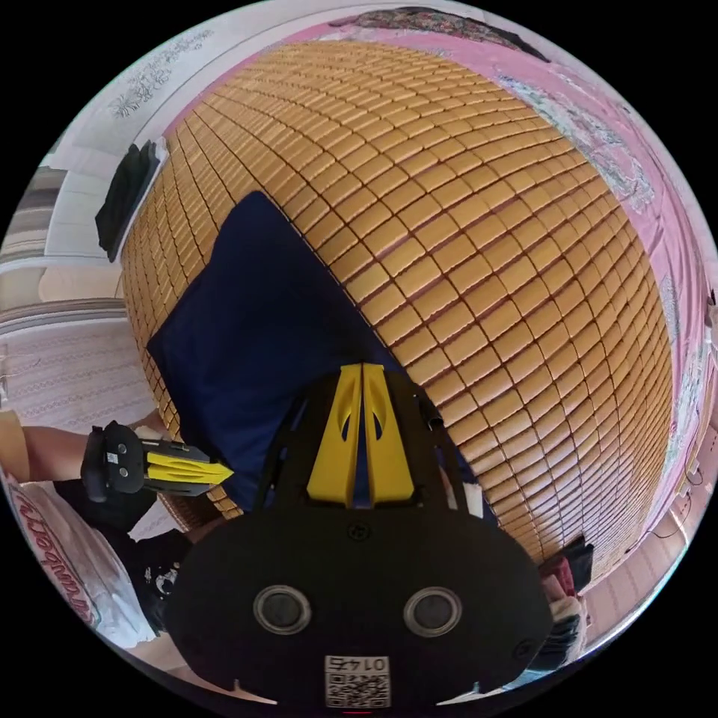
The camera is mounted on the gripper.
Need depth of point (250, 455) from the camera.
Approximately 0.21 metres

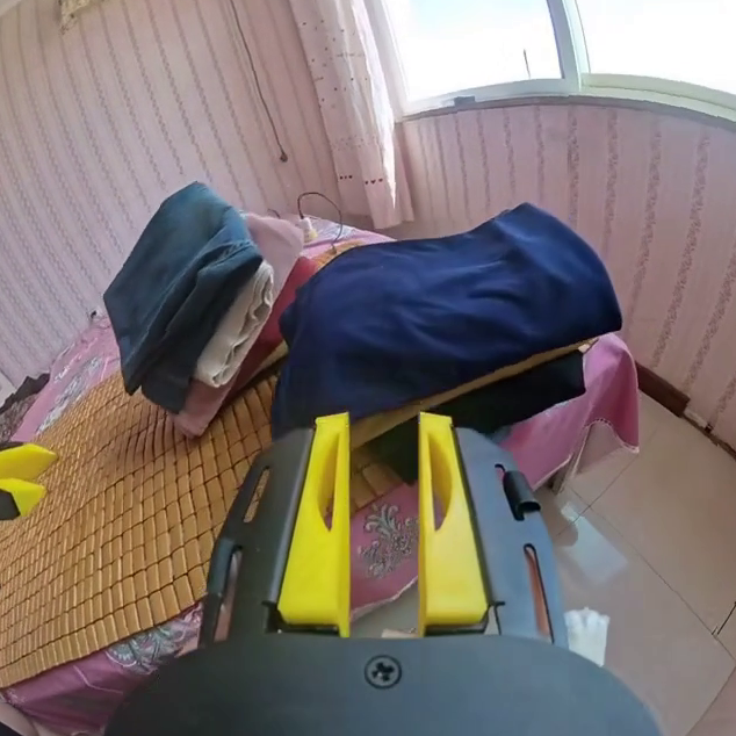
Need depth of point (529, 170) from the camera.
Approximately 1.00 metres

